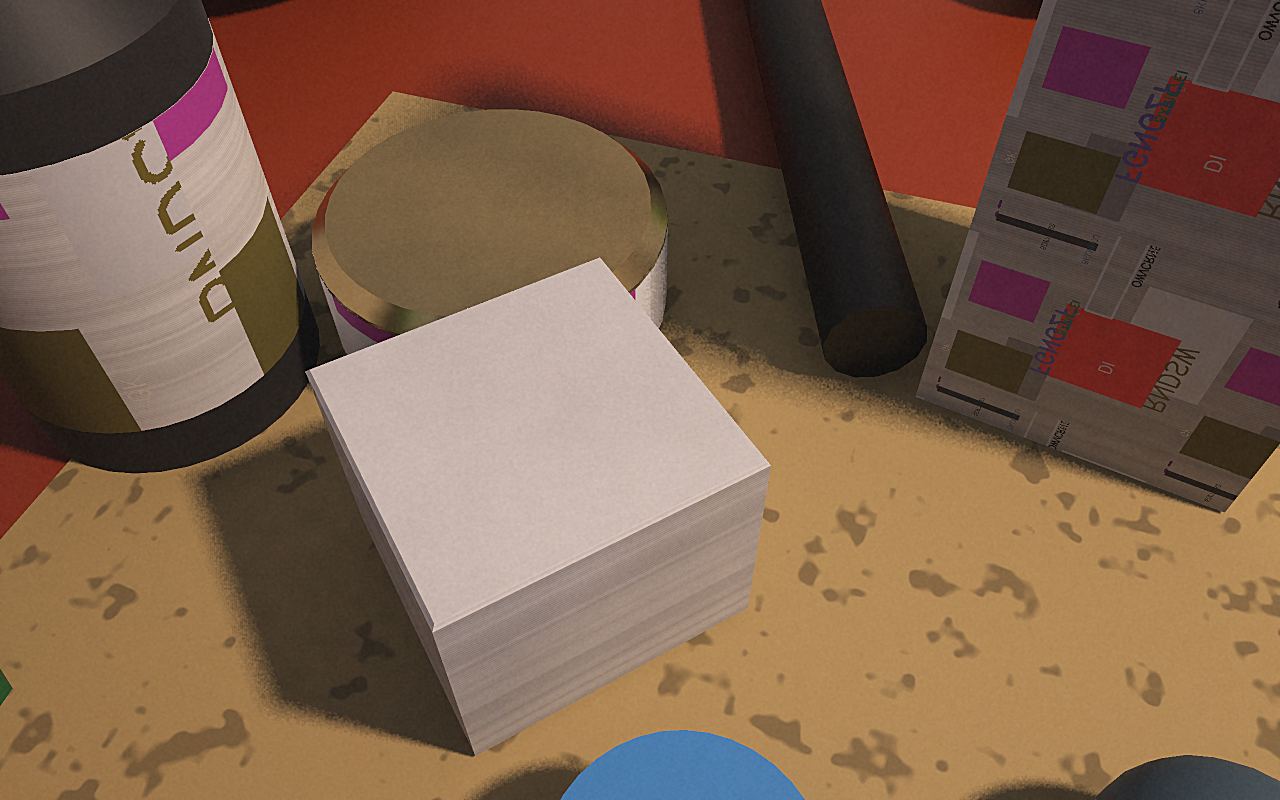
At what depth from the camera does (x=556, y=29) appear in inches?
14.07

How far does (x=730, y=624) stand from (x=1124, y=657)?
0.259 feet

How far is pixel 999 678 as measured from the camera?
19.7cm

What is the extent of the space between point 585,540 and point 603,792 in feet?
0.127

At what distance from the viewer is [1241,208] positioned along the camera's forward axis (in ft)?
0.568

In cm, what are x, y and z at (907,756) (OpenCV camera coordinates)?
(5.0, 6.7, 18.7)

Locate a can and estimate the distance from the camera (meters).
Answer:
(483, 220), 0.233 meters

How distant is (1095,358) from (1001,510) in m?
0.039

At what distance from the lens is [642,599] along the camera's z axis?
178mm

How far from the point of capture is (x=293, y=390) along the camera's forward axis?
24.2 centimetres

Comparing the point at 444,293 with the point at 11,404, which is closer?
the point at 444,293

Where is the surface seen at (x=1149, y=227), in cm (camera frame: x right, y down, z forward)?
(9.4, -3.2, 18.4)

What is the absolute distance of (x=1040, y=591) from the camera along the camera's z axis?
210 mm

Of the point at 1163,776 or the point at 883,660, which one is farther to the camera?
the point at 883,660

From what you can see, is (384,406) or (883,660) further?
(883,660)

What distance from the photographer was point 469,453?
169 mm

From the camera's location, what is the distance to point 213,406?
0.730 ft
